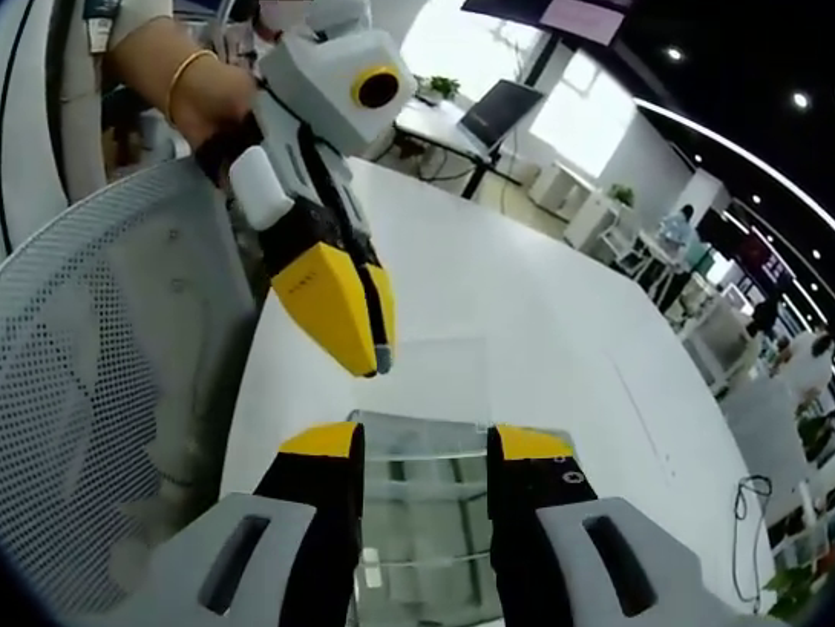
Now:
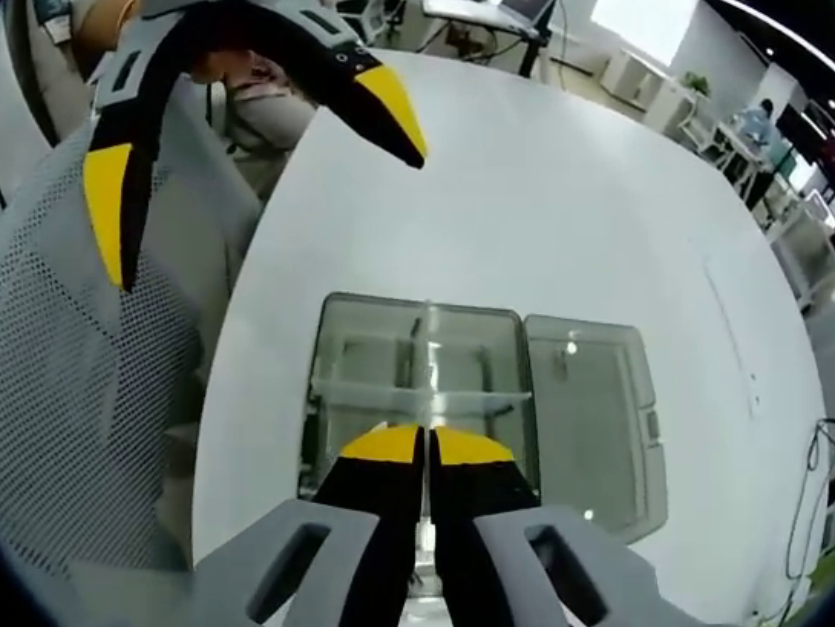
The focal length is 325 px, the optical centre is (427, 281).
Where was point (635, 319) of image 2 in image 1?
[563, 422]
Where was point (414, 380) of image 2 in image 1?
[404, 476]
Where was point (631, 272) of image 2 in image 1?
[559, 385]
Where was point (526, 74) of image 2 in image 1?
[469, 195]
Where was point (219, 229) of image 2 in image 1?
[220, 325]
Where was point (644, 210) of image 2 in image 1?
[569, 331]
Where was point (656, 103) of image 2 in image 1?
[580, 214]
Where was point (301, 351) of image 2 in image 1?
hidden
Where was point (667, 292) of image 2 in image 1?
[588, 399]
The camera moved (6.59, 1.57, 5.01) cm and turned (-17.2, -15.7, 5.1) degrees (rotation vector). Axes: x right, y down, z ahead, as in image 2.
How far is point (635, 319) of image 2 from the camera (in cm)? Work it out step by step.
In image 1: (563, 422)
Lens distortion: too large to triangulate
Depth ≈ 26.6 cm
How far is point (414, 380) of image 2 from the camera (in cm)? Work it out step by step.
In image 1: (404, 476)
Lens distortion: too large to triangulate
Depth ≈ 20.1 cm
